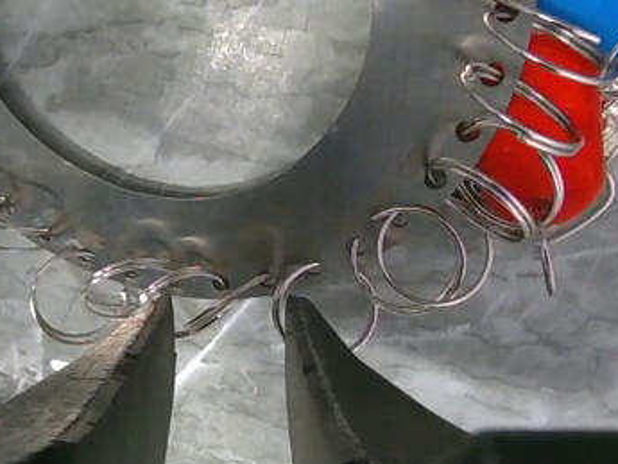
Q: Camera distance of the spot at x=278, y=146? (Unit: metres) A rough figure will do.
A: roughly 0.15 m
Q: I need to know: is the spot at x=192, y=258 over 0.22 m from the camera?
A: no
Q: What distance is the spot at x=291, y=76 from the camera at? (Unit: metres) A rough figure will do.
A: roughly 0.14 m
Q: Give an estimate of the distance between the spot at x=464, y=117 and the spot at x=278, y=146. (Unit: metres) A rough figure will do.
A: roughly 0.04 m
